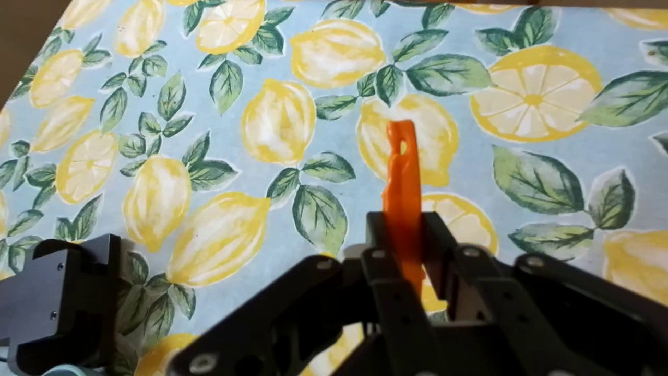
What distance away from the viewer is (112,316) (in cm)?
29.0

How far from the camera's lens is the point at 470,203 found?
0.24m

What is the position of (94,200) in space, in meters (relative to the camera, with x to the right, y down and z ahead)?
(-0.223, 0.009, 0.352)

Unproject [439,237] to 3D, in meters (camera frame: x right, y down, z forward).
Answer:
(0.038, 0.017, 0.141)

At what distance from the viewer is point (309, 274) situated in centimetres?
11.4

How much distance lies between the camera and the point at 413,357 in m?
0.07

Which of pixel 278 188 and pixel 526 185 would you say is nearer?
pixel 526 185

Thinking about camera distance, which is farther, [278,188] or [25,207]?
[25,207]

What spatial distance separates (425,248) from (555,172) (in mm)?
128

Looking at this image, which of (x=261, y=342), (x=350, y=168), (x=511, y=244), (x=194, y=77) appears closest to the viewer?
(x=261, y=342)

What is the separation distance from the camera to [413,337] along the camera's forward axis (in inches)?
3.20

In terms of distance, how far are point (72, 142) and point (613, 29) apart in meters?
0.48

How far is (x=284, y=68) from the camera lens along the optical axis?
1.102ft

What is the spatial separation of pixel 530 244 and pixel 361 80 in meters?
0.17

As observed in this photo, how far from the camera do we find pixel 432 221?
6.11 inches

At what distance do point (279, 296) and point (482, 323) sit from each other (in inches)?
2.08

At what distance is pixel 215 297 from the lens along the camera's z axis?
10.89 inches

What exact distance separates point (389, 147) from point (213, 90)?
0.594 feet

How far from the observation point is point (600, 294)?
0.339ft

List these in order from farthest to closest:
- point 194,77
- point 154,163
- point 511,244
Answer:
1. point 194,77
2. point 154,163
3. point 511,244

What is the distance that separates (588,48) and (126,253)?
37.9 cm

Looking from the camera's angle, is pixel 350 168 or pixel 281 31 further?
pixel 281 31

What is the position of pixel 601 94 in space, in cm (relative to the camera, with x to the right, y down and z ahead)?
(16.8, -6.1, 24.3)
